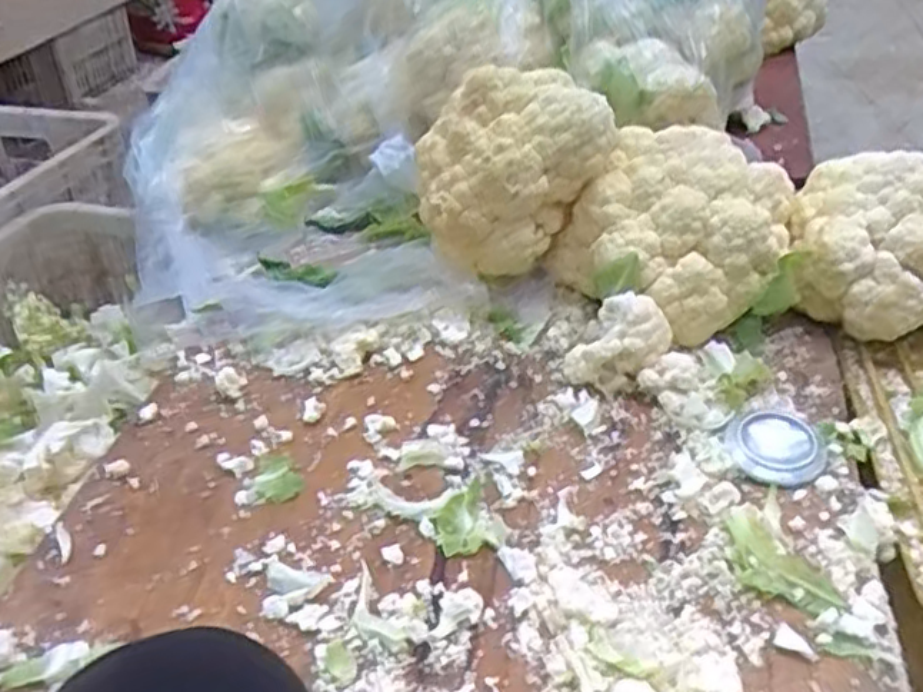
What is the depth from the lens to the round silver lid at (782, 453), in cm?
57.4
